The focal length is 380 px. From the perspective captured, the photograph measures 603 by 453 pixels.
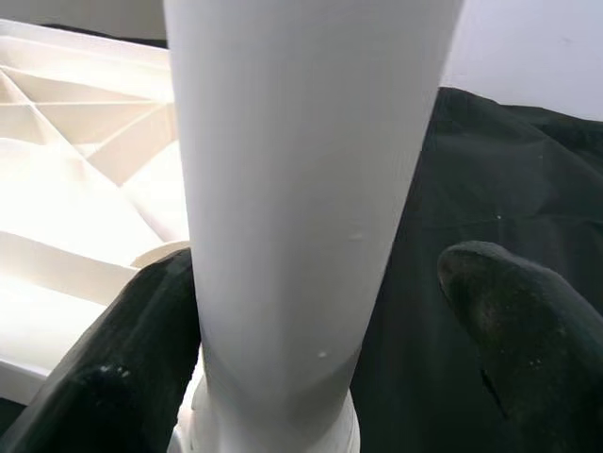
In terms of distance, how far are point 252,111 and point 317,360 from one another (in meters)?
0.046

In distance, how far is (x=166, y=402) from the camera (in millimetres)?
66

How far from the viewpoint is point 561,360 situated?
61 millimetres

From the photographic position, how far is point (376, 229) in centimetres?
6.1

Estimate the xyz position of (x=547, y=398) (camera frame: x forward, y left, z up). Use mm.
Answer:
(62, -41, -29)

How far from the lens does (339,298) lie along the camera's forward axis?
6.3 centimetres

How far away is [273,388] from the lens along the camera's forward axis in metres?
0.073

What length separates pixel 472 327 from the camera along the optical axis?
84mm

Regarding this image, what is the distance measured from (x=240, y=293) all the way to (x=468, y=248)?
59 millimetres

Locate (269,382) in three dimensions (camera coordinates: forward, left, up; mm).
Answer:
(72, 6, -30)

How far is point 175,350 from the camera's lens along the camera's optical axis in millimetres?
69

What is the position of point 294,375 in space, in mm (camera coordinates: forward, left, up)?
(71, 1, -28)

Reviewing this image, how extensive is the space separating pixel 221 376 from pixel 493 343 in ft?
0.179

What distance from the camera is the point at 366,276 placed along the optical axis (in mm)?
66

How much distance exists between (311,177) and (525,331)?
4.9cm

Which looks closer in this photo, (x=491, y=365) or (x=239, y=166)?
(x=239, y=166)

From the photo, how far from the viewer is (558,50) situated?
43.1 cm

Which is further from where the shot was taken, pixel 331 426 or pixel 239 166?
pixel 331 426
